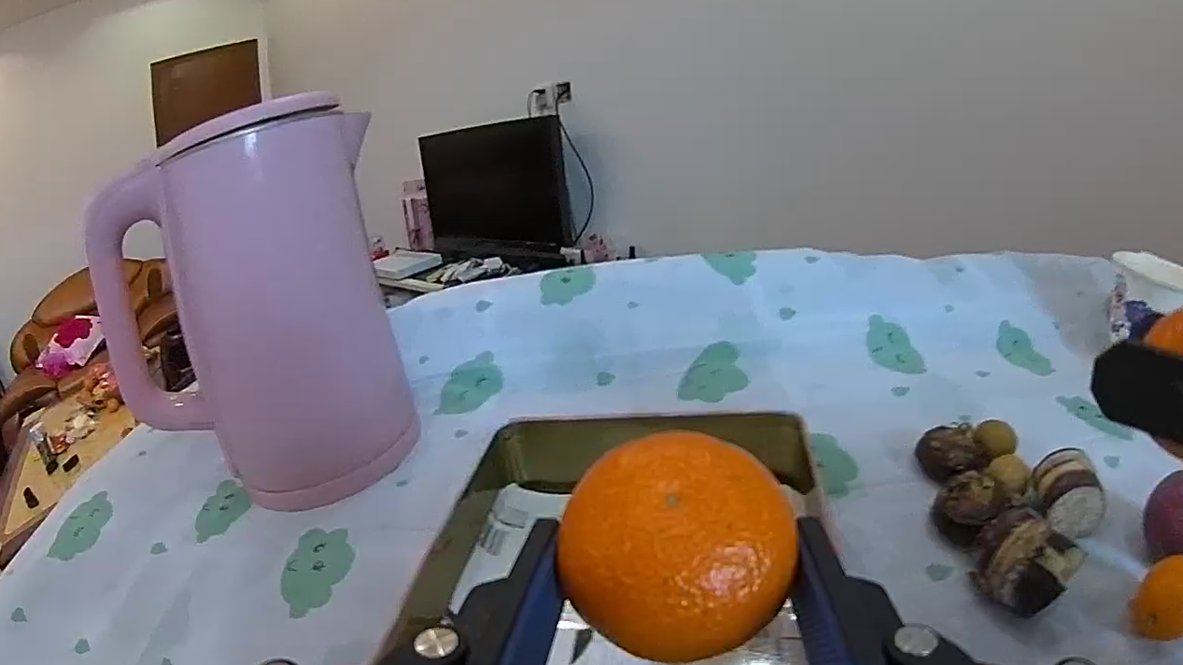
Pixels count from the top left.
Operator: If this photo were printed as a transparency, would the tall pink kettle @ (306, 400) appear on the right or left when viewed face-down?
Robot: right
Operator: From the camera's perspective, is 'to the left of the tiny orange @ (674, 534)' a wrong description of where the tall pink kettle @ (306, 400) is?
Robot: no
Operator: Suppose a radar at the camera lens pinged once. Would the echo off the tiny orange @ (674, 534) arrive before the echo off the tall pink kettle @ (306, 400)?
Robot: yes
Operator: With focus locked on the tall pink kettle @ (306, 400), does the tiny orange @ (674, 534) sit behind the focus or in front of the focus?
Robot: in front of the focus
